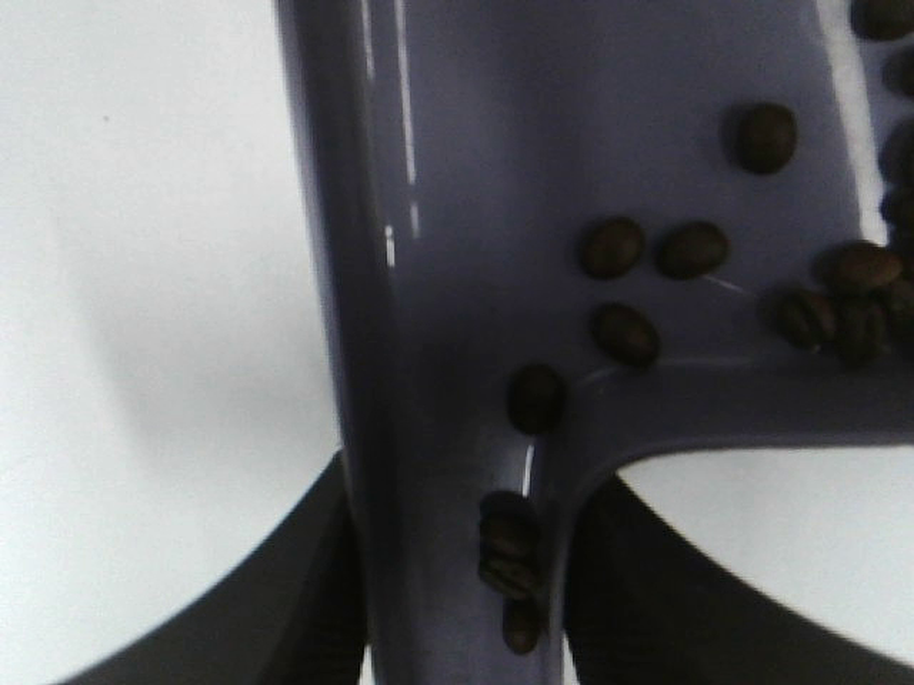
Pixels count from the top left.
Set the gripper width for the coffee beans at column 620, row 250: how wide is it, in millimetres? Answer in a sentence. A grasp on the coffee beans at column 620, row 250 requires a jaw opening of about 11 mm.
